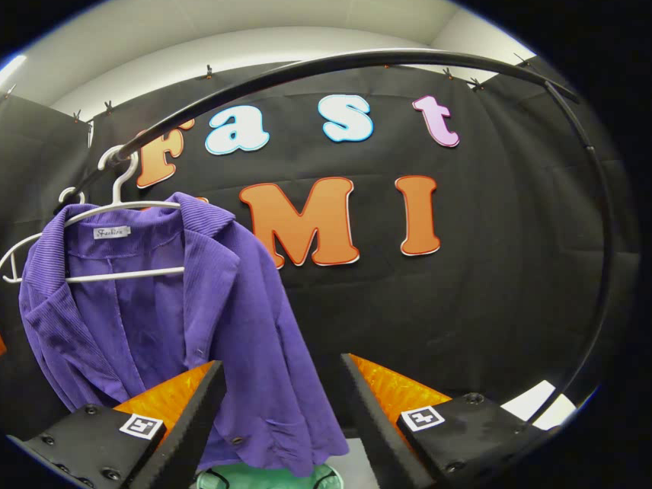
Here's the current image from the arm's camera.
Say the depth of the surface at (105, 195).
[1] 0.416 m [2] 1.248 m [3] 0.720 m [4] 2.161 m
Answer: 3
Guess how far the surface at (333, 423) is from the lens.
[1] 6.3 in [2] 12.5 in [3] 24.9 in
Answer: 2
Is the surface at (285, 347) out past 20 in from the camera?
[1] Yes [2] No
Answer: 2
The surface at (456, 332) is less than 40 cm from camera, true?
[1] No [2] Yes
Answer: 1
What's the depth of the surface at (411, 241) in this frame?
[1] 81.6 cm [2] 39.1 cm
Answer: 1
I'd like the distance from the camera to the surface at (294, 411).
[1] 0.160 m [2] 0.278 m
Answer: 2
